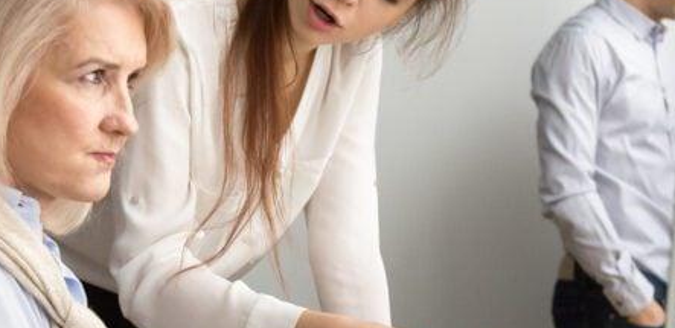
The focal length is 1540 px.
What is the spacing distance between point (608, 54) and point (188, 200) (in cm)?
196

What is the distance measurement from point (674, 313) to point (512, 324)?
339cm

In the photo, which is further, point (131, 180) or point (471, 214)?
point (471, 214)

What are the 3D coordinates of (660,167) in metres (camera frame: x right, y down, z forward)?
(0.76, 0.01, 3.66)

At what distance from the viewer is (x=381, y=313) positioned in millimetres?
2068

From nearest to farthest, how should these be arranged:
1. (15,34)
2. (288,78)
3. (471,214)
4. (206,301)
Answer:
(15,34), (206,301), (288,78), (471,214)

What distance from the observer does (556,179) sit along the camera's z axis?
11.6 feet

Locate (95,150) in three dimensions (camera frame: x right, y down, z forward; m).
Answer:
(-0.21, -0.01, 1.35)

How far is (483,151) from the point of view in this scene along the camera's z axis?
420 centimetres

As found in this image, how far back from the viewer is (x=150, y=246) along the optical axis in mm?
1737

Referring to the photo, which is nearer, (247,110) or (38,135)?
(38,135)

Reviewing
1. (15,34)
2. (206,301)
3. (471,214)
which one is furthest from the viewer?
(471,214)

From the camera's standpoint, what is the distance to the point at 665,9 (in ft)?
12.0

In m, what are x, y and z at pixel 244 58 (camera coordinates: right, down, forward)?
(-0.12, -0.13, 1.94)

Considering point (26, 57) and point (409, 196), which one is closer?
point (26, 57)

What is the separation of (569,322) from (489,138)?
0.77 metres

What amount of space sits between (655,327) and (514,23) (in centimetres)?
110

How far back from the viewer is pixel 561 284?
3630 millimetres

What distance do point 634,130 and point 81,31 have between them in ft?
8.11

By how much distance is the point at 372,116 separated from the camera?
2129 millimetres

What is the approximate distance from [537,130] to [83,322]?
105 inches

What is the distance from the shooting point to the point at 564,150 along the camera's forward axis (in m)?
3.52

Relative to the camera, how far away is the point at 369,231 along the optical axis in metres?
2.09
